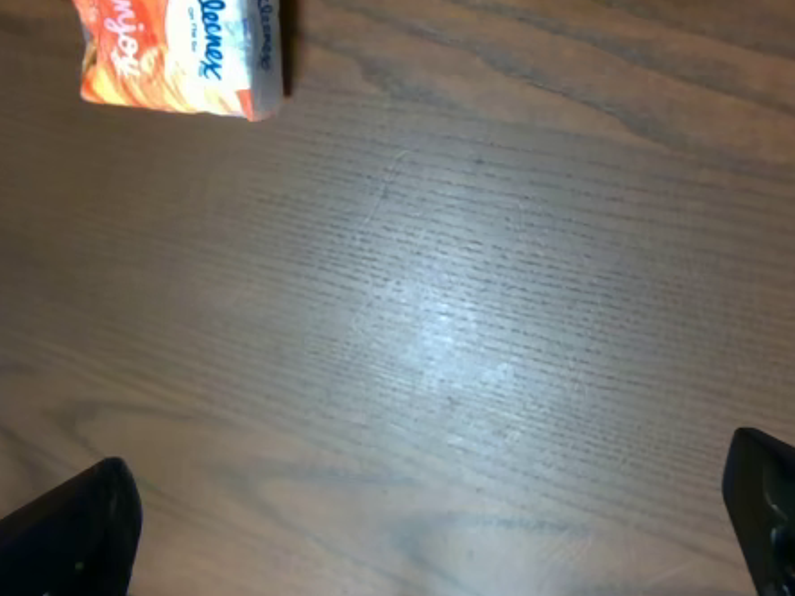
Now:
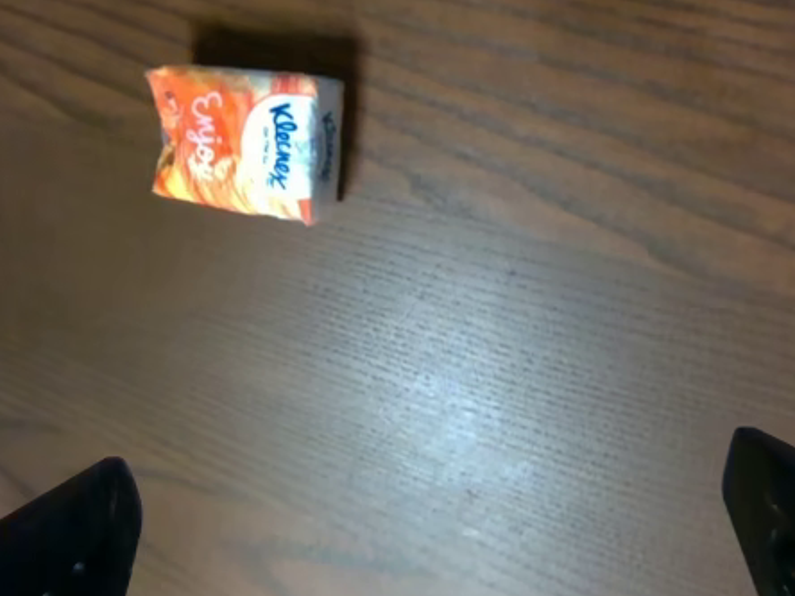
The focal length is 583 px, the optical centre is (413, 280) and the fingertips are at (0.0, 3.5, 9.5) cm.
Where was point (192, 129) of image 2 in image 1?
[110, 17]
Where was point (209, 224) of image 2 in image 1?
[151, 133]
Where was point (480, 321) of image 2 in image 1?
[449, 217]
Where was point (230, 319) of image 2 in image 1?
[186, 237]
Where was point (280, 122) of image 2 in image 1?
[205, 0]
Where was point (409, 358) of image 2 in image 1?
[377, 264]
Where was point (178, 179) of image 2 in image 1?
[104, 80]
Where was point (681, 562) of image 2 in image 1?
[667, 453]
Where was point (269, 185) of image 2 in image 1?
[202, 75]
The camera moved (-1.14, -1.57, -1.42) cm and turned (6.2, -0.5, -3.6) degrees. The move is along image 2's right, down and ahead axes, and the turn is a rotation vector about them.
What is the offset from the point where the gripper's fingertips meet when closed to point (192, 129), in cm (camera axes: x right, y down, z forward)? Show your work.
Match in image 1: (110, 17)
Lens distortion: small
Without the rotation = (110, 17) rotated by (-6.2, 0.5, 3.6) degrees = (144, 73)
Disparity in y = 73 - 129 = -56 px
Pixels from centre = 73 - 280 = -207 px
Depth = (focal length · move down - pixels from centre · move ahead) / disparity = (583 · (-1.57) - (-207) · (-1.42)) / (-56) = (-915.31 - 293.94) / (-56) = -1209.25 / (-56) = 21.6 cm
Right of the camera = (x - centre x) · depth / focal length = (192 - 413) · 21.6 / 583 = -8.2 cm
Down from the camera = (y - centre y) · depth / focal length = (129 - 280) · 21.6 / 583 = -5.6 cm
From the fingertips = (right, down, depth) - fingertips = (-8.2, -5.6, 21.6) - (0.0, 3.5, 9.5) = (-8.2, -9.1, 12.1) cm
Would closing now pinch that exact spot? no
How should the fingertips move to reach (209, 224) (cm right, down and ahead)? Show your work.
Match in image 1: (151, 133)
Lens distortion: small
Without the rotation = (151, 133) rotated by (-6.2, 0.5, 3.6) degrees = (170, 184)
Disparity in y = 184 - 224 = -40 px
Pixels from centre = 184 - 280 = -96 px
Depth = (focal length · move down - pixels from centre · move ahead) / disparity = (583 · (-1.57) - (-96) · (-1.42)) / (-40) = (-915.31 - 136.32) / (-40) = -1051.63 / (-40) = 26.3 cm
Right of the camera = (x - centre x) · depth / focal length = (209 - 413) · 26.3 / 583 = -9.2 cm
Down from the camera = (y - centre y) · depth / focal length = (224 - 280) · 26.3 / 583 = -2.5 cm
From the fingertips = (right, down, depth) - fingertips = (-9.2, -2.5, 26.3) - (0.0, 3.5, 9.5) = (-9.2, -6.0, 16.8) cm
Would closing now pinch that exact spot? no
